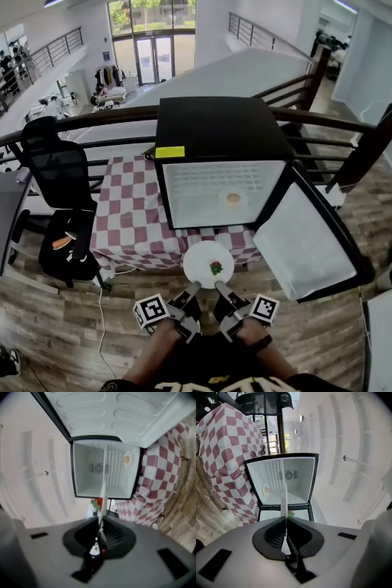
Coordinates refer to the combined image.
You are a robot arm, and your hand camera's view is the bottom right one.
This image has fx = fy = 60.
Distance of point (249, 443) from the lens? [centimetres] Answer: approx. 30.2 cm
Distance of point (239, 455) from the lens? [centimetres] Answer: approx. 22.4 cm
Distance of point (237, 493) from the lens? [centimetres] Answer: approx. 26.1 cm
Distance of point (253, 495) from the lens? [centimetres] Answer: approx. 40.4 cm
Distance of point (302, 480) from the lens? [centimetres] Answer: approx. 55.4 cm
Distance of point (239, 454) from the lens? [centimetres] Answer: approx. 22.6 cm
